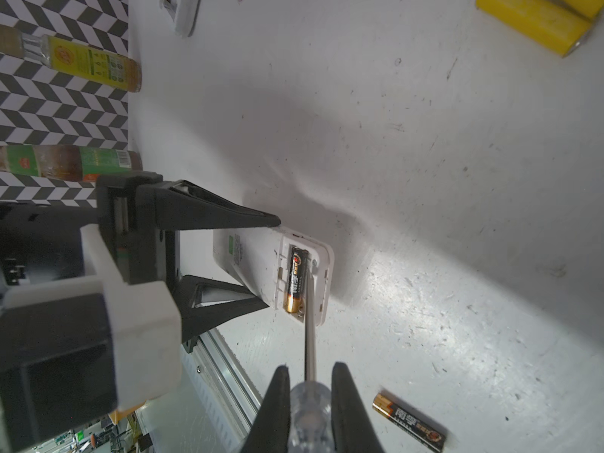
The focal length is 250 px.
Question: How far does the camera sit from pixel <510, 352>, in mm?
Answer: Estimated at 119 millimetres.

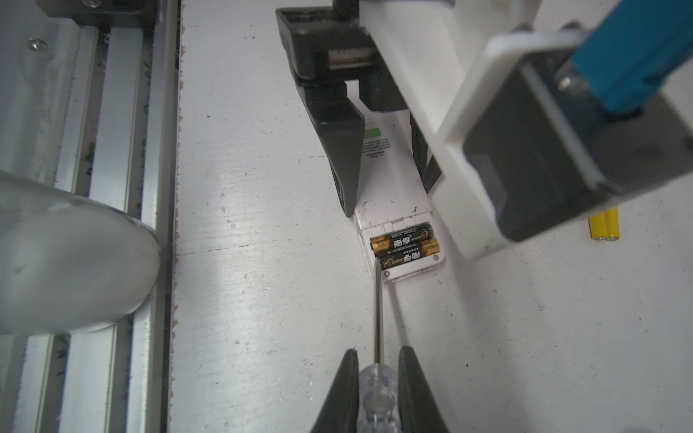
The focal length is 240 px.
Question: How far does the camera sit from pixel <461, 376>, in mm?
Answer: Estimated at 160 millimetres.

